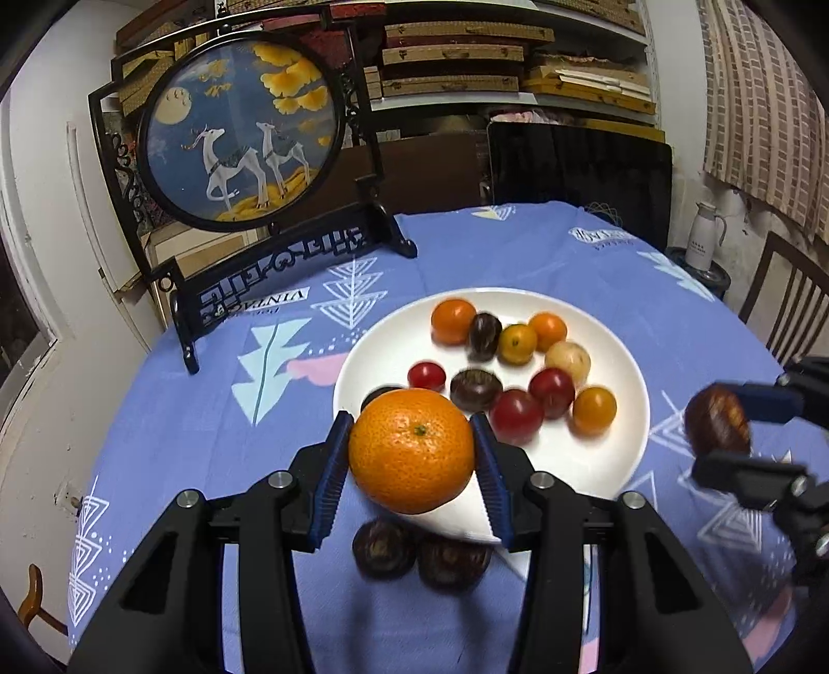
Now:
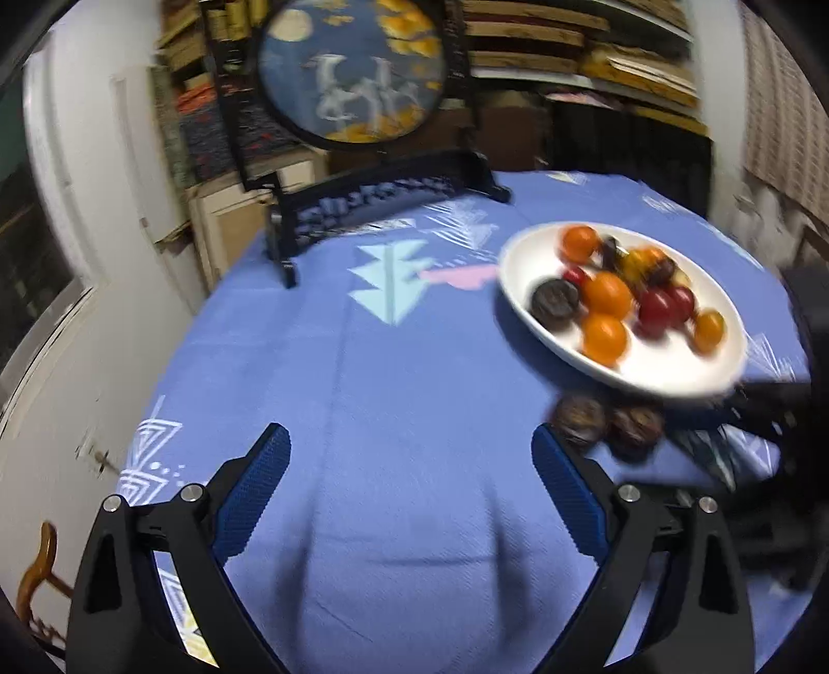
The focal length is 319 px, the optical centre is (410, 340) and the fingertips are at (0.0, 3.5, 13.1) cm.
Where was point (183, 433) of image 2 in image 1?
[110, 511]
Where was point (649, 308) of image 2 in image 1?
[502, 413]
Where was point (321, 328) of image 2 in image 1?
[203, 423]
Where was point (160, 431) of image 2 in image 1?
[96, 507]
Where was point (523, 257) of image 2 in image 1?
[380, 347]
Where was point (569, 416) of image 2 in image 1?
[371, 546]
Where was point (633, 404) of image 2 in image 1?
[443, 540]
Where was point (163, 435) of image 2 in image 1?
[98, 511]
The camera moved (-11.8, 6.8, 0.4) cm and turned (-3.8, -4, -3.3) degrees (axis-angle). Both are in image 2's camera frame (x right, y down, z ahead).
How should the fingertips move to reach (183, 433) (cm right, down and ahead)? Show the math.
Match in image 1: (110, 511)
Lens distortion: too large to triangulate
Estimated depth ~ 20.4 cm
Right of the camera ~ -18.5 cm
Down from the camera ~ 7.5 cm
Offset = (right, down, depth) - fingertips = (-18.5, 7.5, 20.4) - (0.0, 3.5, 13.1) = (-18.5, 4.0, 7.3) cm
If I closed now, would that point be between the fingertips? no
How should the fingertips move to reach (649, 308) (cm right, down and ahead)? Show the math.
Match in image 1: (502, 413)
Lens distortion: too large to triangulate
Estimated depth ~ 20.1 cm
Right of the camera ~ 19.2 cm
Down from the camera ~ -2.6 cm
Offset = (right, down, depth) - fingertips = (19.2, -2.6, 20.1) - (0.0, 3.5, 13.1) = (19.2, -6.1, 7.0) cm
If I closed now, would that point be between the fingertips? no
